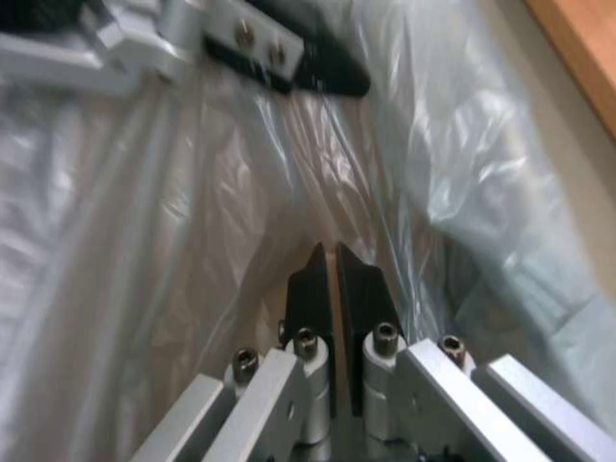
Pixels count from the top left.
| the spot at (525,76) vs the spot at (575,71) farther | The spot at (525,76). |
| viewer distance to the spot at (583,94) | 224 mm. |
| distance camera to the spot at (556,78) | 241 mm. |
| est. distance the spot at (575,71) to the spot at (583,94) | 14 mm. |
| sensor-to-spot at (586,26) distance | 226 mm. |
| sensor-to-spot at (576,156) distance | 234 mm. |
